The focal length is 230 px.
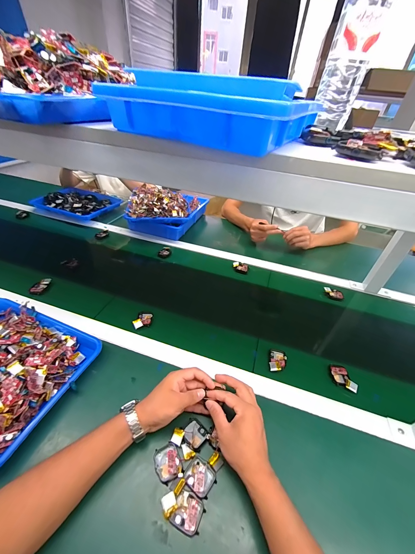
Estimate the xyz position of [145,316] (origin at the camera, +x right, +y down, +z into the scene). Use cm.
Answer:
(-15.6, 10.0, 57.1)

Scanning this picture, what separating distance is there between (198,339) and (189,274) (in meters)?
0.815

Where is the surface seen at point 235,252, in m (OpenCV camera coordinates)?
(0.108, -0.092, 0.866)

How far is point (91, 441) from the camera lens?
0.326 metres

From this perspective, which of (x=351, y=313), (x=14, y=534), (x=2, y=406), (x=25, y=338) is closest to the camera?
(x=14, y=534)

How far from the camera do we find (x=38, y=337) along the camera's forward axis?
476 mm

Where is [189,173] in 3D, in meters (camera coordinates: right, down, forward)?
(-0.021, -0.122, 0.267)

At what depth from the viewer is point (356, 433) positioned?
41.1 cm

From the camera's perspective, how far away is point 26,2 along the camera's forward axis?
1.457 metres

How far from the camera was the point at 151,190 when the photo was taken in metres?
0.919

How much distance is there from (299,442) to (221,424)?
160mm

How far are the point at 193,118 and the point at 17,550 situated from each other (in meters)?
0.500

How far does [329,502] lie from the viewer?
34.4cm

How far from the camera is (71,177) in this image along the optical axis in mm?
1054

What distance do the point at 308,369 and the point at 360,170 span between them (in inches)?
16.35

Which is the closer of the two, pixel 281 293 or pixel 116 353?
pixel 116 353

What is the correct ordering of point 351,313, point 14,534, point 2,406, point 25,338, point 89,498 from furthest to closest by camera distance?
point 351,313 → point 25,338 → point 2,406 → point 89,498 → point 14,534

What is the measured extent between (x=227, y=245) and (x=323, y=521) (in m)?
0.718

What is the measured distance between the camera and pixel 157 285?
128.8cm

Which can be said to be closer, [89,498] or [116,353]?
[89,498]

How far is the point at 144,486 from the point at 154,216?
2.358ft

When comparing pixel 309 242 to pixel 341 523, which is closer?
pixel 341 523

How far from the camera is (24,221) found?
937mm
